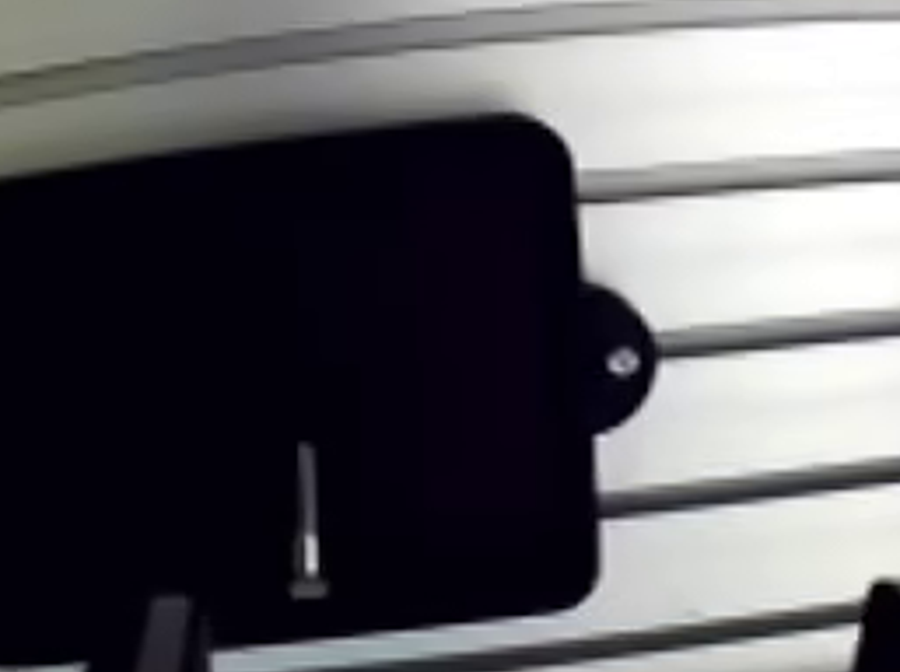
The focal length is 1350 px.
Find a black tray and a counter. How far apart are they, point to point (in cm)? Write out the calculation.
Black tray: at (92, 327), depth ≈ 38.4 cm
Counter: at (225, 15), depth ≈ 36.5 cm
Gap in the image plane ≈ 9.6 cm
Depth gap = 38.4 - 36.5 = 1.9 cm
Total distance = √(gap in the image plane² + depth gap²) = √(9.6² + 1.9²) = 9.8 cm
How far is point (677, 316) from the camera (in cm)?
39.3
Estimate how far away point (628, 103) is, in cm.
37.2
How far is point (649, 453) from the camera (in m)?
0.41
